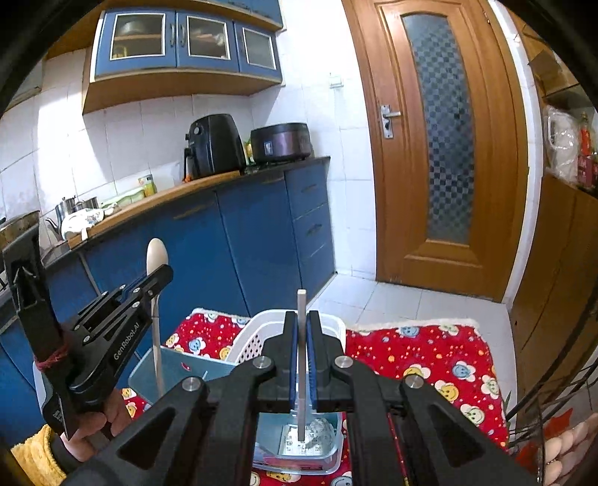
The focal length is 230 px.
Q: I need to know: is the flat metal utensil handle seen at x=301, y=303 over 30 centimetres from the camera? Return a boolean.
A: False
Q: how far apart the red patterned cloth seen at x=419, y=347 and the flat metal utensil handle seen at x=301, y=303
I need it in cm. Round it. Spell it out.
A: Twenty-six centimetres
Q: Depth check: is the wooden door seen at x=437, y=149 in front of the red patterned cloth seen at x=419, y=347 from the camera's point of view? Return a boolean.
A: False
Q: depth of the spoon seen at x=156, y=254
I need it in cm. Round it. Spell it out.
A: Twenty centimetres
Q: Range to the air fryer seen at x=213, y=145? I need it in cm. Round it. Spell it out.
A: Eighty-two centimetres
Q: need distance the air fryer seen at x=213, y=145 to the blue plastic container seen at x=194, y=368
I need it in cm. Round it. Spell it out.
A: Eighty-nine centimetres
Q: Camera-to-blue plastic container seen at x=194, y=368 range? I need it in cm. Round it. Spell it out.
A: Twenty centimetres
